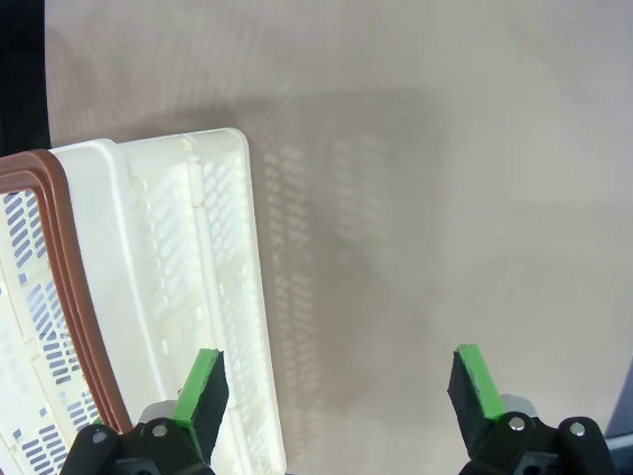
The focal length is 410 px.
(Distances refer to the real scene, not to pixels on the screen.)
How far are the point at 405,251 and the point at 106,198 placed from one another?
22.8cm

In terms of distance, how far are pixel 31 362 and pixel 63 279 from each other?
29.7cm

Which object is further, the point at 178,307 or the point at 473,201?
the point at 473,201

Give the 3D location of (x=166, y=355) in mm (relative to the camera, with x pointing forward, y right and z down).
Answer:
(212, -85, 67)

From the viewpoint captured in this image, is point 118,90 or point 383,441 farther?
point 383,441

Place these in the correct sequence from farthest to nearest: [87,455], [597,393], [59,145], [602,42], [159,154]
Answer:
[59,145], [597,393], [602,42], [159,154], [87,455]

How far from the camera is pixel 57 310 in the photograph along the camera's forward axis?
1.258 ft

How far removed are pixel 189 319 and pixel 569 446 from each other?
21.9 centimetres

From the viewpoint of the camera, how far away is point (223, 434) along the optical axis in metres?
0.284

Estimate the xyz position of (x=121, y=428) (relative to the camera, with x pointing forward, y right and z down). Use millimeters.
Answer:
(164, -93, 92)

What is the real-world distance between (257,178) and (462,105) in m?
0.172

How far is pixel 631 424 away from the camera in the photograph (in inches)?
47.34

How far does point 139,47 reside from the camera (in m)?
0.318

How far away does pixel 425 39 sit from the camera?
270 millimetres

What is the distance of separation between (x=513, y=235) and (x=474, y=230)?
33mm

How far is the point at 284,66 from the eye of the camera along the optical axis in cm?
29.8

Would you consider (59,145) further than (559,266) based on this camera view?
Yes

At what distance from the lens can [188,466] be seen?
77 mm

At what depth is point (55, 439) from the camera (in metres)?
0.355

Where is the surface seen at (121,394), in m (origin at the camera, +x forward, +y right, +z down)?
(0.166, -0.092, 0.074)

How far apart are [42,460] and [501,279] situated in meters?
0.501

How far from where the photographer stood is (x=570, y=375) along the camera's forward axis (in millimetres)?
316

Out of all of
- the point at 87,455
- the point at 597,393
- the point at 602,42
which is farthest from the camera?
the point at 597,393
